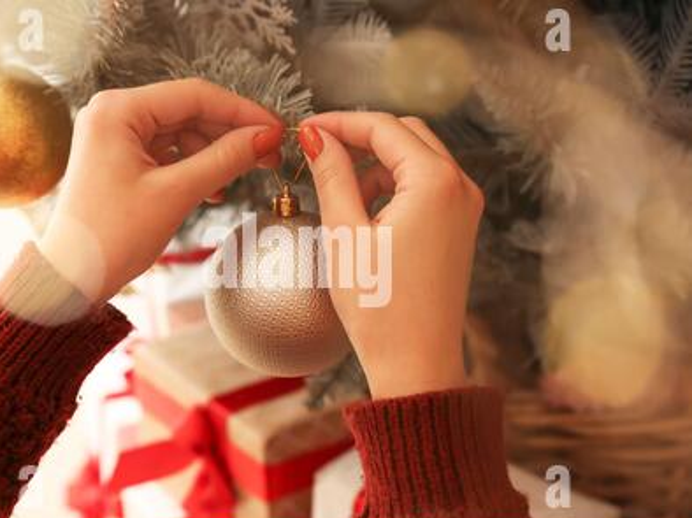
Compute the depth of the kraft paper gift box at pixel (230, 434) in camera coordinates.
Around 30.1 inches.
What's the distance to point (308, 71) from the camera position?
Around 23.3 inches.
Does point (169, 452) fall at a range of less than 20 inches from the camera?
No.
